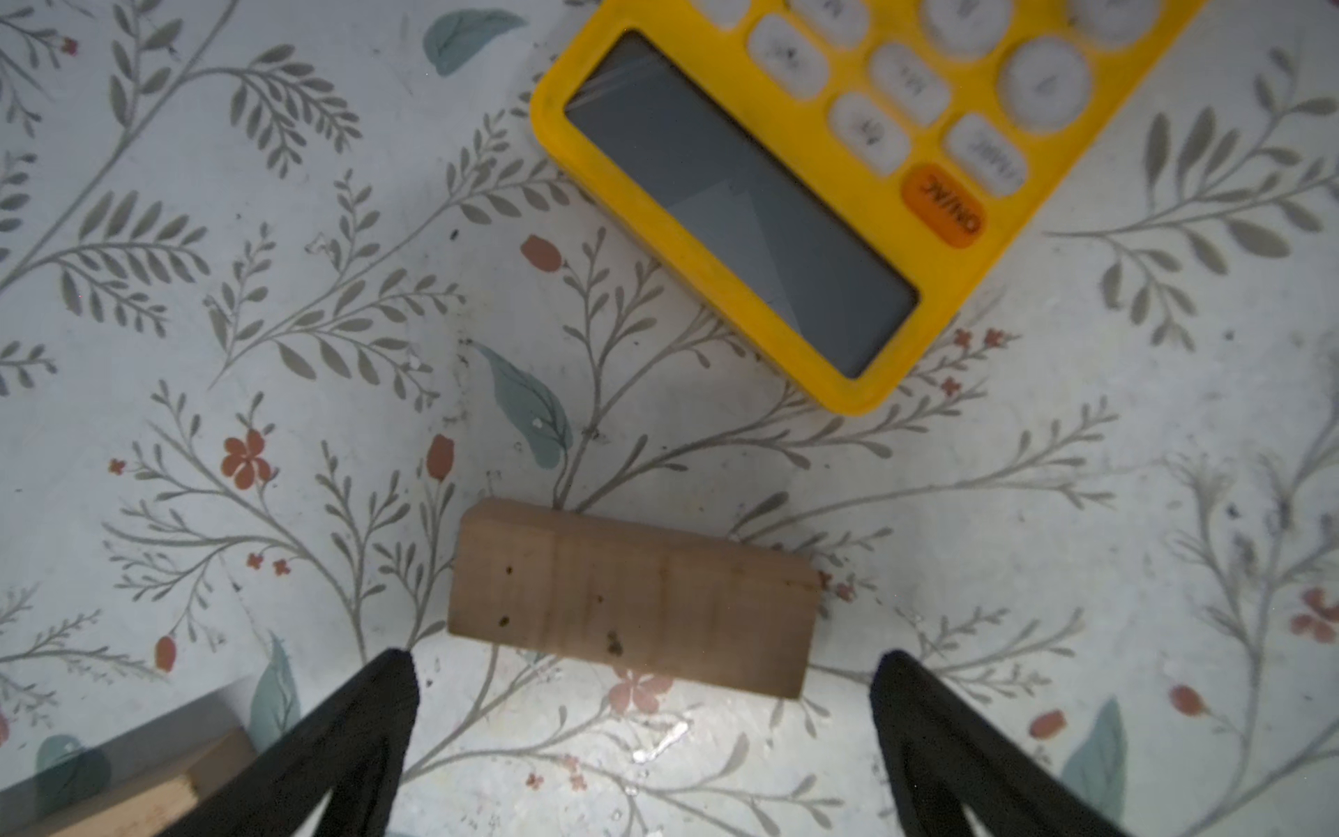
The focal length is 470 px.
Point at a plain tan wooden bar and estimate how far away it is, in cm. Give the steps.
Pixel: (671, 602)
Opposite edges: (454, 563), (812, 629)
Size in pixels = √((812 - 454)² + (629 - 563)²) = 364 px
Real size ≈ 7.5 cm
Depth = focal length × real size / size in pixels = 470 × 7.5 / 364 = 9.7 cm
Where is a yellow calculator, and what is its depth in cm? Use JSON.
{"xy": [830, 152], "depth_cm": 8.8}
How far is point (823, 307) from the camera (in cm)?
9.0
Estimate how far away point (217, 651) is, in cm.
11.6
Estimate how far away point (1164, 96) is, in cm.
10.0
